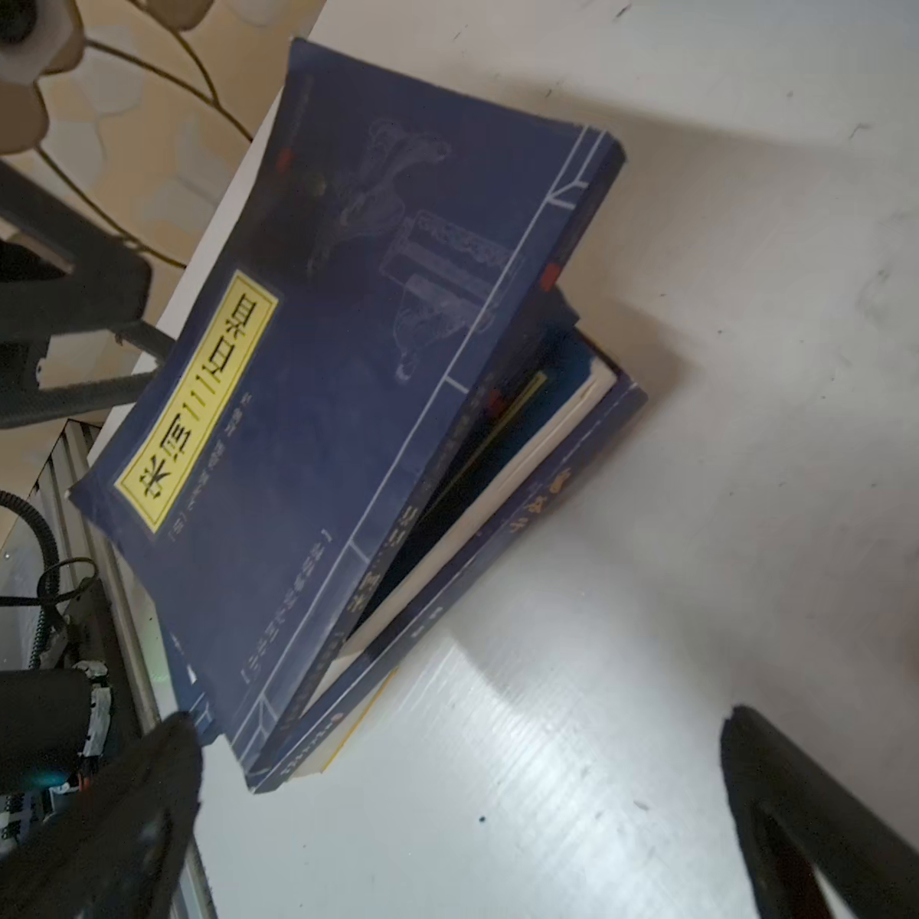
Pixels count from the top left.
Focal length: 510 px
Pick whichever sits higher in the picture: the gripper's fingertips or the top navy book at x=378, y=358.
the top navy book at x=378, y=358
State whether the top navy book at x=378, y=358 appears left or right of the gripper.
left
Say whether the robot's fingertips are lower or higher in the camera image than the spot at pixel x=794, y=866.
higher
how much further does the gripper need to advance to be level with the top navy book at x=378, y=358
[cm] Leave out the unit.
8.4
